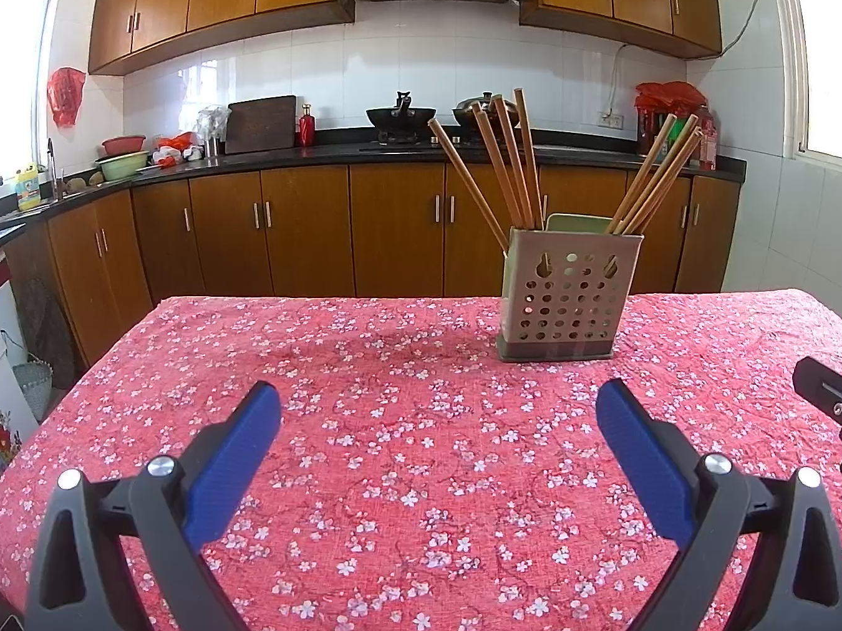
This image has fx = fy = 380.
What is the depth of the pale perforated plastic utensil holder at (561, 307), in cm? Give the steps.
Physical span ≈ 15.6 cm
Edge pixels: (562, 360), (577, 216)
Apparent span = √((577 - 562)² + (360 - 216)²) = 145 px
Depth = focal length × physical span / apparent span = 380 × 15.6 / 145 = 40.9 cm
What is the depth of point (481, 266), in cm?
164.3
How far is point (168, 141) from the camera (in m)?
1.756
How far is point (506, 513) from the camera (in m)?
0.221
